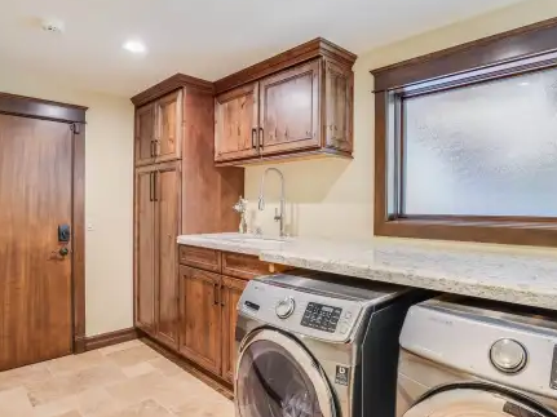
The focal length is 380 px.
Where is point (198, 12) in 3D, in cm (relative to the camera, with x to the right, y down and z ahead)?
(-41, -103, 206)

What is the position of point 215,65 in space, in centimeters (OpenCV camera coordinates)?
(-44, -103, 281)

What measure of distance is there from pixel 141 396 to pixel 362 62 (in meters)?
2.62

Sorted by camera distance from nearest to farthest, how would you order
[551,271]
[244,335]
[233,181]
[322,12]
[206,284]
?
[551,271]
[244,335]
[322,12]
[206,284]
[233,181]

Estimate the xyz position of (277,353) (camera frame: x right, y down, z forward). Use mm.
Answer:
(-1, 586, 1549)

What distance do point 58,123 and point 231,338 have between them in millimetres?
2250

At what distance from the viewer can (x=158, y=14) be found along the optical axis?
2.11m

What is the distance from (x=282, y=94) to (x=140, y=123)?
5.42ft

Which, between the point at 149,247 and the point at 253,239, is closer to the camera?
the point at 253,239

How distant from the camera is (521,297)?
42.1 inches

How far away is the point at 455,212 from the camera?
2.10m

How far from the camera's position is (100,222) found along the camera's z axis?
11.5 ft

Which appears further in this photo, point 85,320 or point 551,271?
point 85,320

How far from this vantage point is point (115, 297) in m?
3.61

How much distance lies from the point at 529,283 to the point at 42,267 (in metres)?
3.39

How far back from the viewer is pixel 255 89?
9.14ft

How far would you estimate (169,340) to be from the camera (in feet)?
10.3

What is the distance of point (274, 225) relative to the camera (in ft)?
10.2

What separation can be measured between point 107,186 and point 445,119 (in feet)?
9.38

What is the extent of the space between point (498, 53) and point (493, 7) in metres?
0.23

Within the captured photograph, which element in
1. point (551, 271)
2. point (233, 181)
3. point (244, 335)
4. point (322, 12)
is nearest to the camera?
point (551, 271)

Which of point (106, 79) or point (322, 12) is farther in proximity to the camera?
point (106, 79)

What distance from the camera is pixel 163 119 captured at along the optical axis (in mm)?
3291
